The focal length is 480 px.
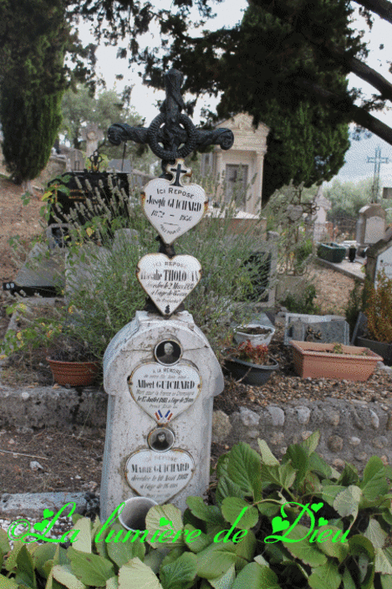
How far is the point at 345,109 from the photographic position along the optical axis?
6.36 m

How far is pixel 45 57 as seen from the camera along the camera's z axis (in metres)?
11.0

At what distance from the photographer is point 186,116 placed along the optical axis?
2312 millimetres

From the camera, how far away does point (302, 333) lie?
4922 mm

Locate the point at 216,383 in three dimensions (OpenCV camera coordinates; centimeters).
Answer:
(10, 43, 233)

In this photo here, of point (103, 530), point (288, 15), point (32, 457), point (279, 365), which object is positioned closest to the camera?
point (103, 530)

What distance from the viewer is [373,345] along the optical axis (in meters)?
5.35

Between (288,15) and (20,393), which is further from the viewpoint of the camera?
(288,15)

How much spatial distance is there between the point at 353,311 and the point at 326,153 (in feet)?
27.2

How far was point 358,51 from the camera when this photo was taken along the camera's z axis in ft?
20.5

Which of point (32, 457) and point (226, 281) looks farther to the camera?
point (226, 281)

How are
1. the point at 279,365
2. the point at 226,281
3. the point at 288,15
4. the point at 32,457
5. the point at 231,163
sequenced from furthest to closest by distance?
the point at 231,163 → the point at 288,15 → the point at 279,365 → the point at 226,281 → the point at 32,457

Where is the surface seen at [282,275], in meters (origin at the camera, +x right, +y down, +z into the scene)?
(1.20, -0.26, 6.72)

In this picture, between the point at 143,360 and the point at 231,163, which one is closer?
the point at 143,360

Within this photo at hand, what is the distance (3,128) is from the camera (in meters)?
12.4

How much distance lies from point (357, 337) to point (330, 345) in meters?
1.30

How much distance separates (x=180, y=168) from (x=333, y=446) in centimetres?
242

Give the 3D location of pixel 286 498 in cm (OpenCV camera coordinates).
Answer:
(41, 93, 219)

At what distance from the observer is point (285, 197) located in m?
5.56

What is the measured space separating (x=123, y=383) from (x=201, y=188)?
99 cm

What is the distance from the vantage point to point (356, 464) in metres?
3.65

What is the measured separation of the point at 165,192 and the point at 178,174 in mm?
109

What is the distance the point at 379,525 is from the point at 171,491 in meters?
0.94
